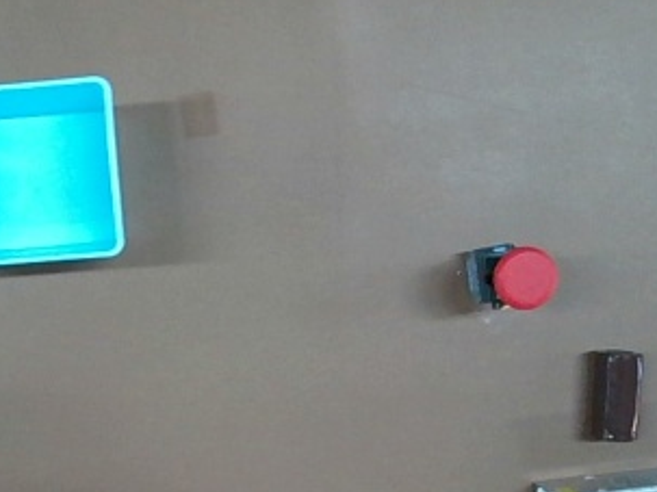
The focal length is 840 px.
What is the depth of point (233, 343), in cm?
58.8
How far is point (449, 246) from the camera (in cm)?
58.1
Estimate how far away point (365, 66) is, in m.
0.568
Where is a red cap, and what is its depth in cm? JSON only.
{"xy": [525, 276], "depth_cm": 50.8}
